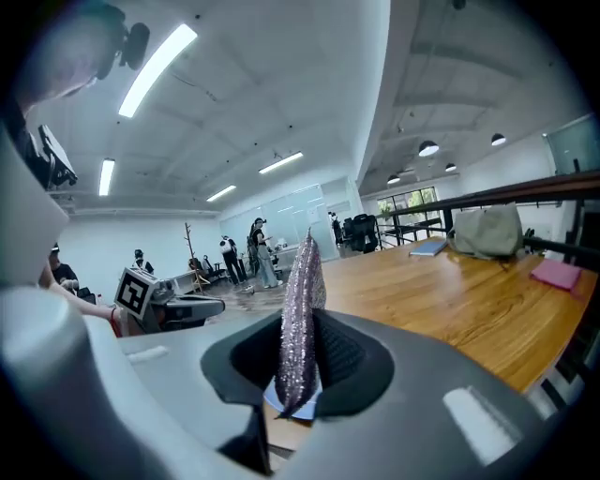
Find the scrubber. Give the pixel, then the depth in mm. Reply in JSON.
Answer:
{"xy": [303, 308], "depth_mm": 92}

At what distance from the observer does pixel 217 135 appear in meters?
2.552

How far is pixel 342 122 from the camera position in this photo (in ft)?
8.993

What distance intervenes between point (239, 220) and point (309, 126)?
12.399 ft

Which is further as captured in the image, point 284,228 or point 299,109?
point 284,228

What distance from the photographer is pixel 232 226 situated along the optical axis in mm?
4964

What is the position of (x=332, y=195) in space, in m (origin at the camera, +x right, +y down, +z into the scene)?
(1.080, -1.530, 4.625)

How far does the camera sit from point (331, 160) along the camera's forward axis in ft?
12.658

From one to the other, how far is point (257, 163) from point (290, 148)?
3.679 ft

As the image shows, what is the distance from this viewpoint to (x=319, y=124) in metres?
3.029

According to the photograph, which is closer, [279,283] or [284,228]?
[279,283]

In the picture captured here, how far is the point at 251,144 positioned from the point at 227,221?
294.3cm

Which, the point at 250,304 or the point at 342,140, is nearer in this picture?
the point at 250,304

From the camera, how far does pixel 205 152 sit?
9.546 feet

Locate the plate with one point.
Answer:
[303, 408]

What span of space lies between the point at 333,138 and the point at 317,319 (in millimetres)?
4904

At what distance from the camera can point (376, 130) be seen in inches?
61.14

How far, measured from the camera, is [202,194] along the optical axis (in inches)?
181.29

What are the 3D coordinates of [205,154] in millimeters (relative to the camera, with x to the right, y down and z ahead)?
(-2491, -2269, 2975)
